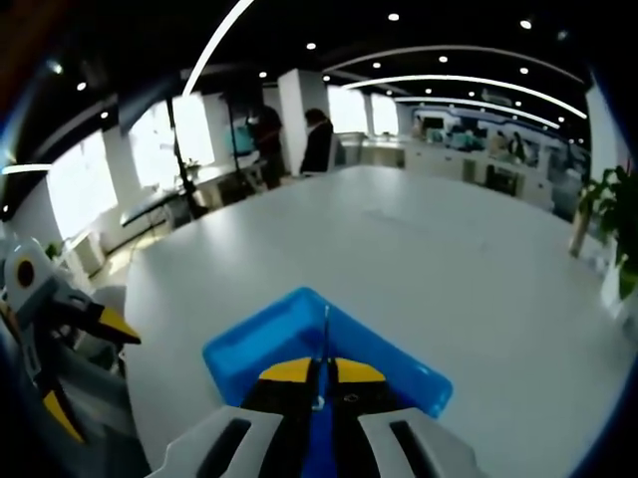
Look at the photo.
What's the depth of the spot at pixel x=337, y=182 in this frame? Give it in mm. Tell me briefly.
The spot at pixel x=337, y=182 is at a depth of 794 millimeters.
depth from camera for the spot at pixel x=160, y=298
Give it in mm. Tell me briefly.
The spot at pixel x=160, y=298 lies at roughly 295 millimeters from the camera.
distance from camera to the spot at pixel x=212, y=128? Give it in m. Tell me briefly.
From the lens, the spot at pixel x=212, y=128 is about 3.162 meters away.
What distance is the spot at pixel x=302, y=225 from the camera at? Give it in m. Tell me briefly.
The depth of the spot at pixel x=302, y=225 is 0.475 meters.
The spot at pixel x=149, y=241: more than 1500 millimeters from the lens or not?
yes
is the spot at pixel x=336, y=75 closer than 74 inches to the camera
no
